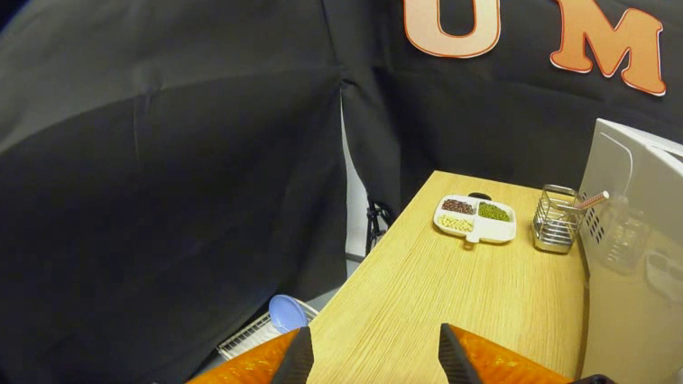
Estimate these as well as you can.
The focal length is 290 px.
As for the spot at (358,273) and the spot at (471,132), the farther away is the spot at (471,132).
The spot at (474,87) sits 75.8 centimeters from the camera.
distance from the spot at (471,132) to the spot at (364,376) is roughly 82.9 centimeters
In this image, the depth of the spot at (586,68) is roughly 51.7 centimeters.
The camera sees the spot at (364,376) at a depth of 24.9 centimeters.
